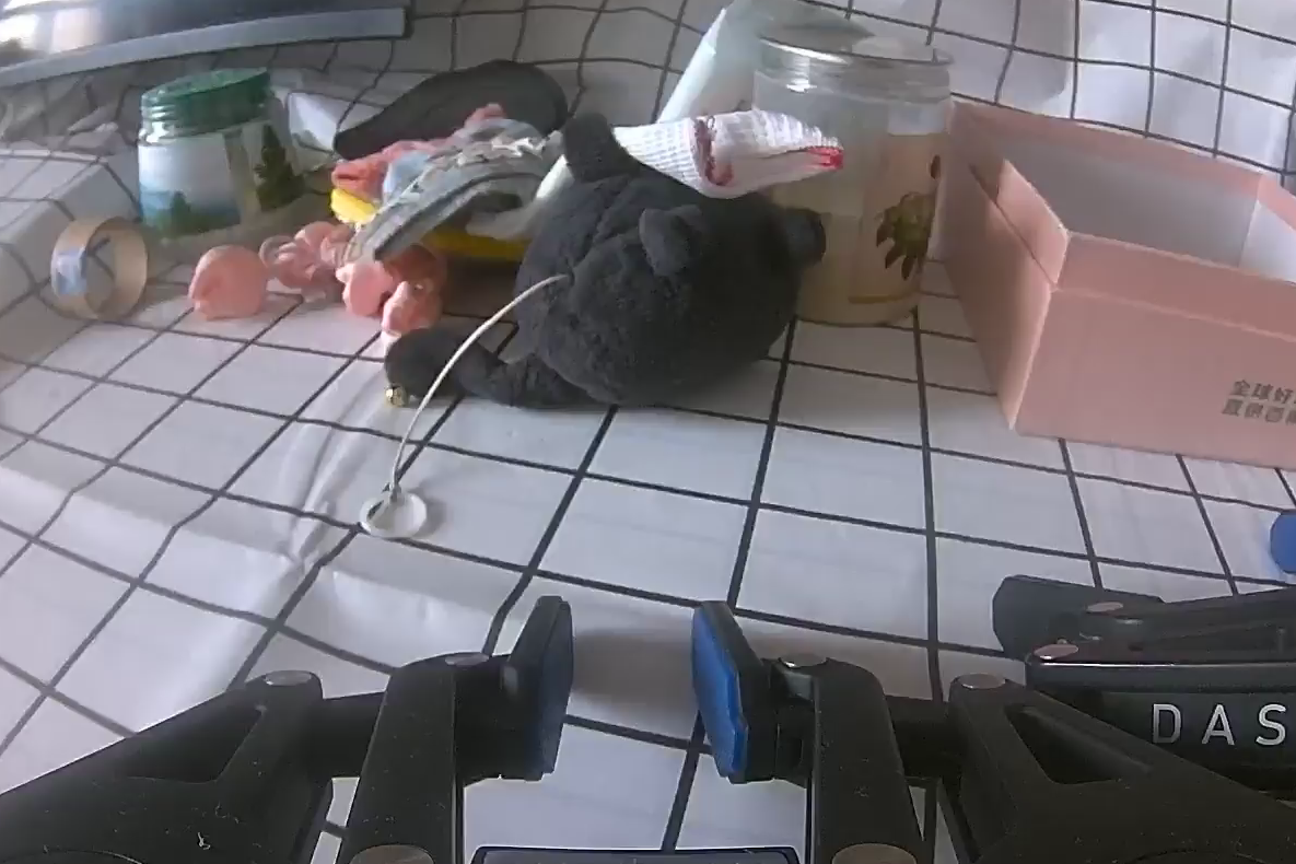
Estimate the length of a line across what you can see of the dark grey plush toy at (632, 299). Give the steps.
Real span ≈ 7.3 cm
Edge pixels: (527, 251), (759, 357)
Span in pixels = sqrt((759 - 527)^2 + (357 - 251)^2) = 255 px
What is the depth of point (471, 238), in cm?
26.7
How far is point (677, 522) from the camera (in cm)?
20.4
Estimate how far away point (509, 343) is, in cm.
27.6
